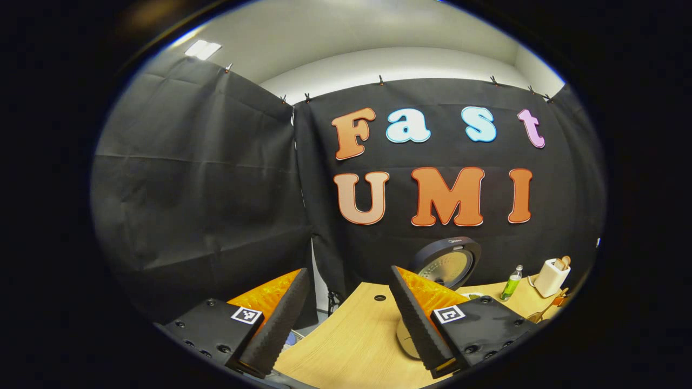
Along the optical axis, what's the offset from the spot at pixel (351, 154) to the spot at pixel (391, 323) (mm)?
-490

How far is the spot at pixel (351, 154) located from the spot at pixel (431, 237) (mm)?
683

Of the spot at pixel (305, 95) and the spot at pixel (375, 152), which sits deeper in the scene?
spot at pixel (305, 95)

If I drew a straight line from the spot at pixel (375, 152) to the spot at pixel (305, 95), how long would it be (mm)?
791

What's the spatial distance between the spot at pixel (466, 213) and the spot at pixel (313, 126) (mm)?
1129

